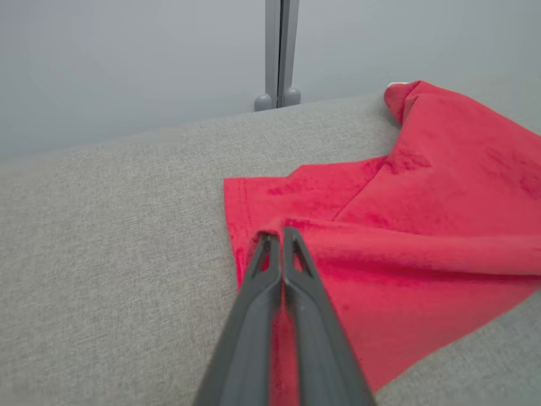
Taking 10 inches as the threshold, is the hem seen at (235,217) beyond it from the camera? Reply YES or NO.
NO
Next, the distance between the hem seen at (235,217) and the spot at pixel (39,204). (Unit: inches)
approximately 6.3 inches
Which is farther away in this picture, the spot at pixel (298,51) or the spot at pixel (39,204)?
the spot at pixel (298,51)
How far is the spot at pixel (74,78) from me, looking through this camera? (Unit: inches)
approximately 18.1 inches
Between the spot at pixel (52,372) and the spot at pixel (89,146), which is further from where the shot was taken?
the spot at pixel (89,146)
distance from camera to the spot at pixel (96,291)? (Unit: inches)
approximately 6.8 inches
